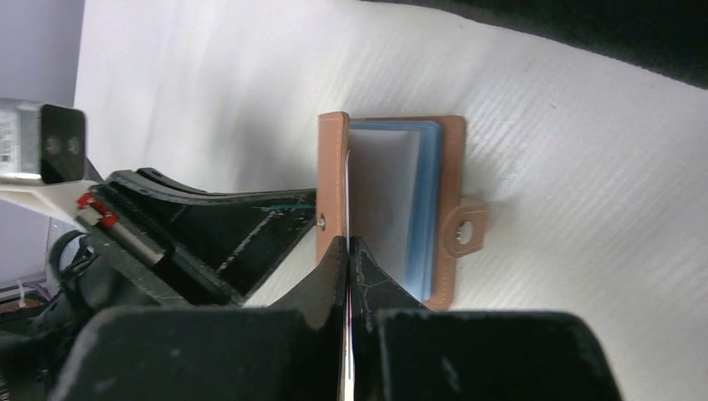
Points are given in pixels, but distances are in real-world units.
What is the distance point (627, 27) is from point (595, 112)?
3.3cm

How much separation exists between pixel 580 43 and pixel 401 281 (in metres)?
0.131

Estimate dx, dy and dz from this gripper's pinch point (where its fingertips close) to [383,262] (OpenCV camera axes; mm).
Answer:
(19, 16, 46)

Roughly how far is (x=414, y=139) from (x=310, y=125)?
8.5 cm

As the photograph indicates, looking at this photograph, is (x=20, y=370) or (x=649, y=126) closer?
(x=649, y=126)

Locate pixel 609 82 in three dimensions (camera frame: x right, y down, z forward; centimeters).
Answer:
(10.4, -4.8, 14.4)

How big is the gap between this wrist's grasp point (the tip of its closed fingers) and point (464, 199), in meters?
0.070

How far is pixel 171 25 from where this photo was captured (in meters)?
0.321

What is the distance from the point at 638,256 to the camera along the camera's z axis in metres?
0.145

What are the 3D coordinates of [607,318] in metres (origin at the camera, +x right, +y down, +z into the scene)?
(0.110, 0.050, 0.154)

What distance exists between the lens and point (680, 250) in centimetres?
13.7

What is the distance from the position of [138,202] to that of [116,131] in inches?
11.04

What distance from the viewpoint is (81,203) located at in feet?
0.587

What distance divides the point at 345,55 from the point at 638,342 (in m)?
0.203

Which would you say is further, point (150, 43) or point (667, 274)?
point (150, 43)

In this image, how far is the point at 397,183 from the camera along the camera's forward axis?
7.43 inches

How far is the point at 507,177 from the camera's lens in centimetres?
17.1

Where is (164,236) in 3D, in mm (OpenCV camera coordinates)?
(-101, 18, 193)

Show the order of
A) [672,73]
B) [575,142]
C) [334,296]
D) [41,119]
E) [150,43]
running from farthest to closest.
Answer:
[150,43] > [41,119] > [575,142] > [672,73] > [334,296]

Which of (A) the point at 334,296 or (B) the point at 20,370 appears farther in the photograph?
(B) the point at 20,370

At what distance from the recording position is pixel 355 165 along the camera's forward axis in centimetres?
20.4

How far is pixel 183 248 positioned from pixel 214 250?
18 millimetres

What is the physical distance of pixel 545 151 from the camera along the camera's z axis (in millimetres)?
160

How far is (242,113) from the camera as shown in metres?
0.278

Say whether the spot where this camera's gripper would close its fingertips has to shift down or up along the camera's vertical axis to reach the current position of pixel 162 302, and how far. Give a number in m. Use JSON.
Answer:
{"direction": "down", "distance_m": 0.036}

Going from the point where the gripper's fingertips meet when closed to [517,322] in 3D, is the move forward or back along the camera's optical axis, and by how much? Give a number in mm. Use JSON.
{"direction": "back", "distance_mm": 116}

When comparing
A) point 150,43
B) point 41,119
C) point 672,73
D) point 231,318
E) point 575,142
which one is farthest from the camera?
point 150,43
